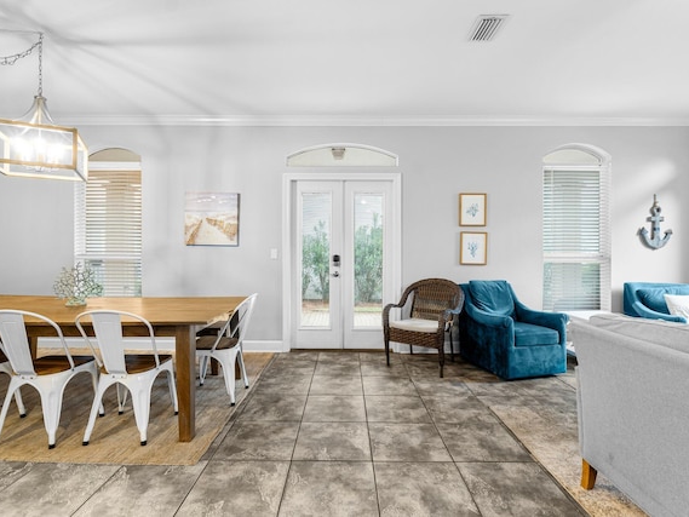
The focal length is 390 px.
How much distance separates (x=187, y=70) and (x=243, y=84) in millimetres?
504

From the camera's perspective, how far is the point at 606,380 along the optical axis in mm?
1752

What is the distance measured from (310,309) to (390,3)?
321 cm

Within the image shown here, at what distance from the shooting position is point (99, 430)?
8.44 feet

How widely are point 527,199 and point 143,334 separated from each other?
418 centimetres

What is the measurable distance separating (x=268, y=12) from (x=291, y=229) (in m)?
2.42

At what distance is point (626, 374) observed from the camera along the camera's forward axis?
163cm

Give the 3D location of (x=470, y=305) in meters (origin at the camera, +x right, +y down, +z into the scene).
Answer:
(1.31, 0.49, 4.13)

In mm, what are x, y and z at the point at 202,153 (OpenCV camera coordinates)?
(-1656, -1232, 4596)

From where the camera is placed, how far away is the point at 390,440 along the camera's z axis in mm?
2452

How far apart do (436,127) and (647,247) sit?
2806 millimetres

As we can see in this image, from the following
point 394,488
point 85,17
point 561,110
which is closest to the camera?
point 394,488

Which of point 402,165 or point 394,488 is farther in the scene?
point 402,165

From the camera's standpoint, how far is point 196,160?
181 inches

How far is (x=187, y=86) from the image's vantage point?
3.74 metres

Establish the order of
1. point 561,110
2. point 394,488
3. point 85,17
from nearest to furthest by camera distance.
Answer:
point 394,488, point 85,17, point 561,110

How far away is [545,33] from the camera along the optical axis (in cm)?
284

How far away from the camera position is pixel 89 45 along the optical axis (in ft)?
9.66

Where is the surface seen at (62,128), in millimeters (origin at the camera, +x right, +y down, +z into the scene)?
(-1863, -856, 2589)

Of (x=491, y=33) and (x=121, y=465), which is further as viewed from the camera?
(x=491, y=33)

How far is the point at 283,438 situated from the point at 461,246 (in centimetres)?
302

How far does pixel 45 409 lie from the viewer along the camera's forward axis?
2.32 m
